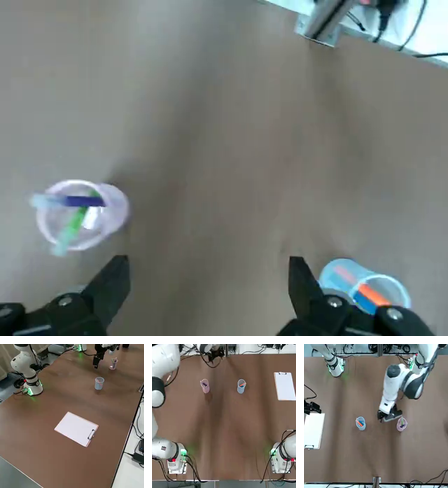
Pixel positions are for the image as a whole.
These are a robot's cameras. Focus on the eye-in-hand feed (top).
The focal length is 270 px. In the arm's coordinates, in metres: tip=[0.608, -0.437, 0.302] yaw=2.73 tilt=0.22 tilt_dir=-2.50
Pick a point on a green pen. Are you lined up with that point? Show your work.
Green pen: pixel (73, 226)
Spot straight below the gripper: (203, 213)
Offset right in the image ~ -0.170 m
Offset up in the image ~ -0.008 m
Image right, in the arm's axes = (cos(yaw), sin(yaw)) = (cos(2.73), sin(2.73)) = (-0.916, 0.400)
Image up, in the arm's axes = (-sin(yaw), cos(yaw)) = (-0.400, -0.916)
Move = offset right * image right + offset up * image up = -0.170 * (-0.916, 0.400) + (-0.008) * (-0.400, -0.916) = (0.159, -0.061) m
Goal = tip + move = (0.608, -0.437) + (0.159, -0.061) = (0.767, -0.498) m
Length of the move = sqrt(0.159**2 + (-0.061)**2) = 0.170 m
Lined up (within 0.02 m)? 0.170 >= 0.02, so no
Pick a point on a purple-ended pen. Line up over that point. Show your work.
Purple-ended pen: pixel (82, 202)
Spot straight below the gripper: (203, 213)
Offset right in the image ~ -0.168 m
Offset up in the image ~ 0.024 m
Image right, in the arm's axes = (cos(yaw), sin(yaw)) = (cos(2.73), sin(2.73)) = (-0.916, 0.400)
Image up, in the arm's axes = (-sin(yaw), cos(yaw)) = (-0.400, -0.916)
Move = offset right * image right + offset up * image up = -0.168 * (-0.916, 0.400) + 0.024 * (-0.400, -0.916) = (0.144, -0.089) m
Goal = tip + move = (0.608, -0.437) + (0.144, -0.089) = (0.752, -0.526) m
Length of the move = sqrt(0.144**2 + (-0.089)**2) = 0.169 m
Lined up already (within 0.02 m)? 0.169 >= 0.02, so no
